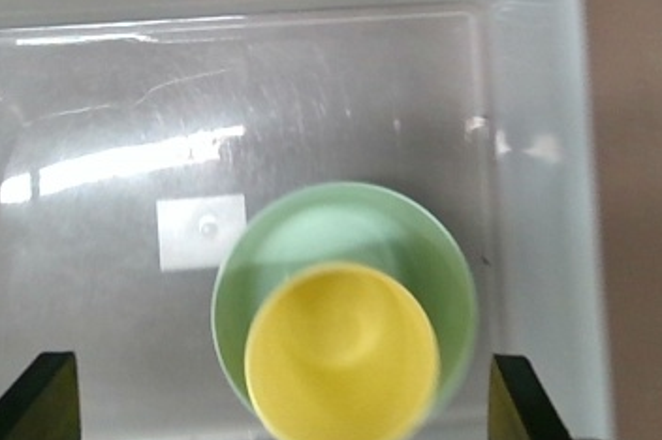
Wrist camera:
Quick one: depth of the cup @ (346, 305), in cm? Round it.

I'd estimate 33 cm.

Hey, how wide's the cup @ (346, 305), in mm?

Roughly 118 mm.

